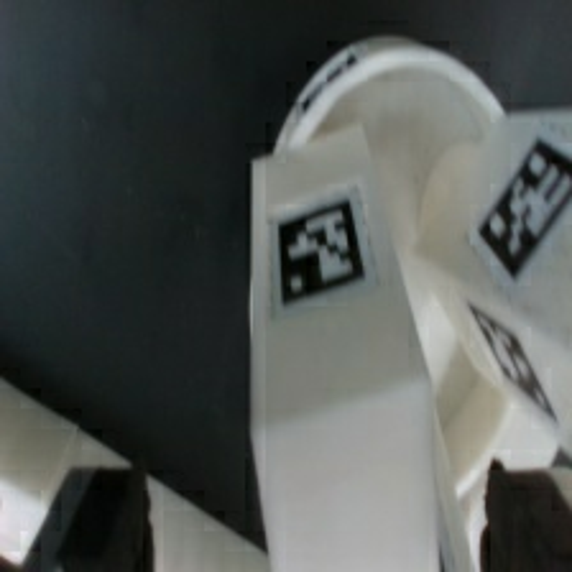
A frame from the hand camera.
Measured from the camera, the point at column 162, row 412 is 184 millimeters away.
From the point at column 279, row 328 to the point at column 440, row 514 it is 63 millimeters.
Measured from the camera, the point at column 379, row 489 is 84 millimeters away.
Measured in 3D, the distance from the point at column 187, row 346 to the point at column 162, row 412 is 23 millimeters.
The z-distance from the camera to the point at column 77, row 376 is 180 millimeters.
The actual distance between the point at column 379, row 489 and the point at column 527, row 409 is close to 61 millimeters.
